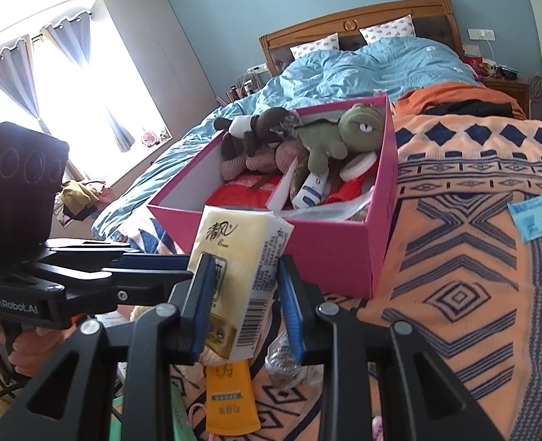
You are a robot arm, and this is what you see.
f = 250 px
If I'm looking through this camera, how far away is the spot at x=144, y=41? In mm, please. 1898 millimeters.
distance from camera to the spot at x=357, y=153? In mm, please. About 320 millimeters.
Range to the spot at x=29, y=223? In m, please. It's 0.111 meters away.
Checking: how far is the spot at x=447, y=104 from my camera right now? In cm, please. About 52.6 centimeters from the camera.
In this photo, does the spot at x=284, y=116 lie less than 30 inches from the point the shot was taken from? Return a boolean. true
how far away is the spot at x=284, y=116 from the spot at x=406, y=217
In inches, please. It's about 8.9 inches.
